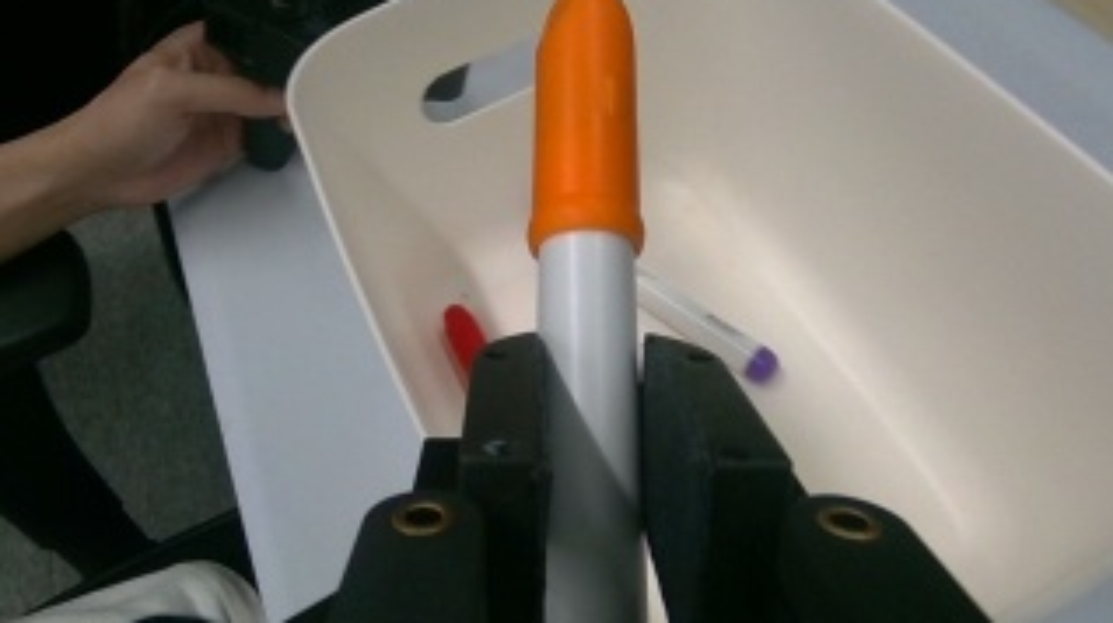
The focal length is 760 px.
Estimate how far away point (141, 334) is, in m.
1.307
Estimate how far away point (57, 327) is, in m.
0.386
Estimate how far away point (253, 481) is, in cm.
35.0
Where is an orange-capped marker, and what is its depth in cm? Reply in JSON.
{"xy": [582, 57], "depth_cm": 14.1}
